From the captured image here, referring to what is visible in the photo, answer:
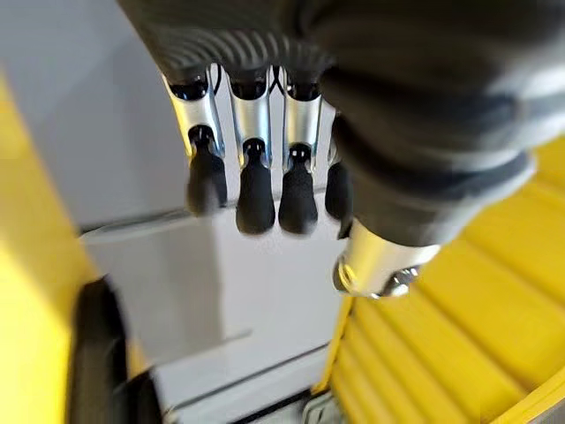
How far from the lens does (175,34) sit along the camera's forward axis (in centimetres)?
6.2

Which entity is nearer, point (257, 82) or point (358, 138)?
point (358, 138)

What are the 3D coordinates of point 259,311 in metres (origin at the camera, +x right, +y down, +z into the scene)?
(-0.133, 0.399, 1.141)

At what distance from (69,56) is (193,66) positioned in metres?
0.58

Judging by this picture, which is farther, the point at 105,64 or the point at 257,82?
the point at 105,64

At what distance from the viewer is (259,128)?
0.16 meters

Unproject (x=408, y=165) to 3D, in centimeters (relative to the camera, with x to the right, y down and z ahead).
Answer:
(2.7, -1.2, 6.0)

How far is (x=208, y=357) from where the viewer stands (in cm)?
113.5

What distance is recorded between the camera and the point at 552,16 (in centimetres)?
5.0

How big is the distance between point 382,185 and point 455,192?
0.052 ft

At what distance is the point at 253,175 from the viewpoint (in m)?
0.14

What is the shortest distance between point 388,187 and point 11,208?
0.34 m

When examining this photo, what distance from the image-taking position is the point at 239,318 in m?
1.10

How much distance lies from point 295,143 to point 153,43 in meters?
0.08

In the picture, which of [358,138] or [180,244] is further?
[180,244]

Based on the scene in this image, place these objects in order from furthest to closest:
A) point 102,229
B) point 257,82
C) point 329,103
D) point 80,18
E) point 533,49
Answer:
point 102,229 > point 80,18 > point 257,82 > point 329,103 > point 533,49

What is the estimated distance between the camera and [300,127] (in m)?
0.13

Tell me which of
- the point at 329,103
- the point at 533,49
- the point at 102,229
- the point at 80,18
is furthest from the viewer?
the point at 102,229

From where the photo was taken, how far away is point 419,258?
0.09m

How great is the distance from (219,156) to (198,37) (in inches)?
3.13

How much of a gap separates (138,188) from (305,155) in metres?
0.63

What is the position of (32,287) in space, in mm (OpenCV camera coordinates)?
(-241, 64, 245)

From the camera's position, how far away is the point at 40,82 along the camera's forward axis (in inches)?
18.06
